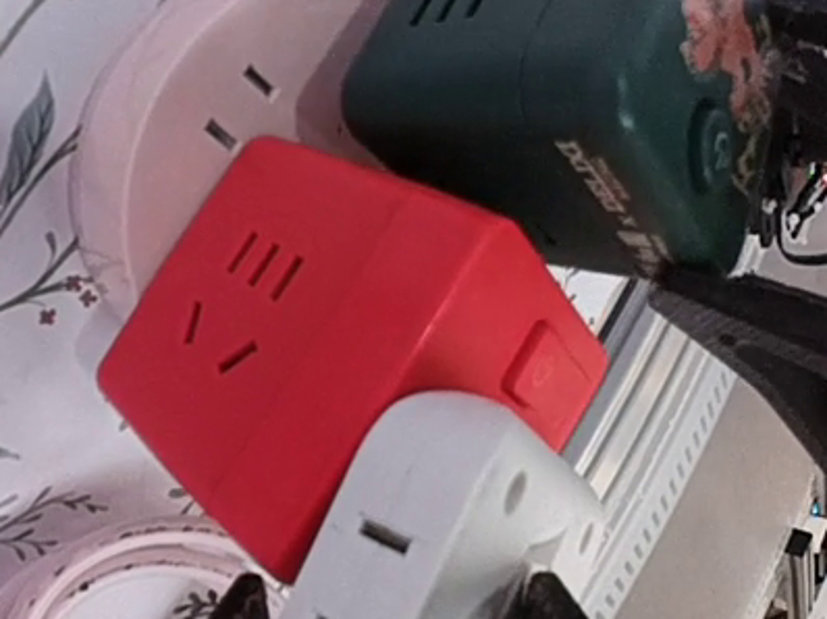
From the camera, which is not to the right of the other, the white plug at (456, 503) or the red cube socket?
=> the red cube socket
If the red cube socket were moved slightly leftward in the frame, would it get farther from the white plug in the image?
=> yes
